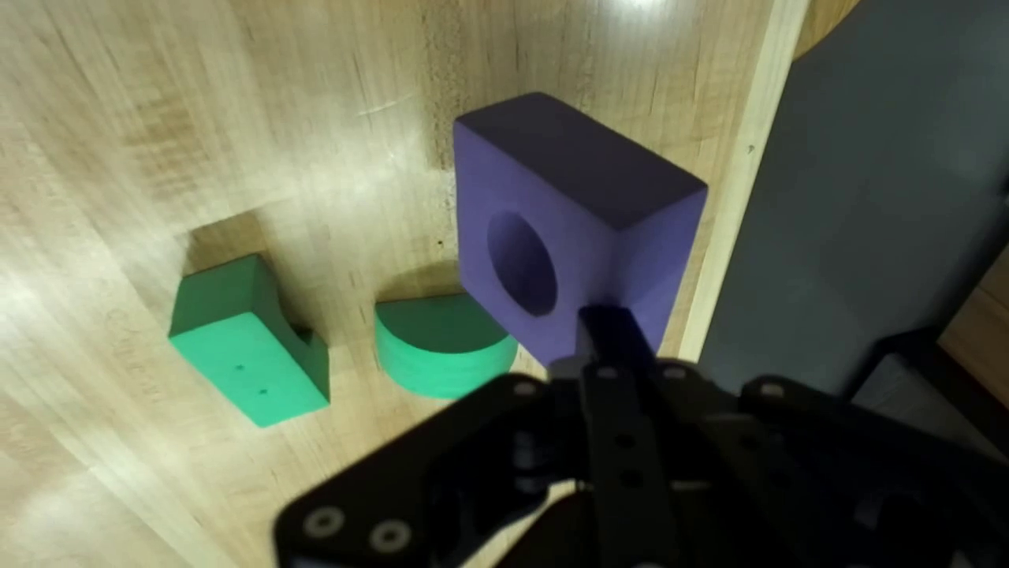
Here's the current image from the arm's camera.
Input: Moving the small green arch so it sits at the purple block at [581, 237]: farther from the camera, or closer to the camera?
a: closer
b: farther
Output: a
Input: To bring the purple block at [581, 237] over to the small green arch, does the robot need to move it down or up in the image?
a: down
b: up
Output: a
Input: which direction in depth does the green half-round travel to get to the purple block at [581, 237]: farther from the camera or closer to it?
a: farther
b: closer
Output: b
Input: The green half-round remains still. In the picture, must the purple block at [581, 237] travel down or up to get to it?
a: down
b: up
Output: a
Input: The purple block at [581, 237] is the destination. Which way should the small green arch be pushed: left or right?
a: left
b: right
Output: b
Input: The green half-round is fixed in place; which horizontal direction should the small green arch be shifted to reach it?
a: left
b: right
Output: b
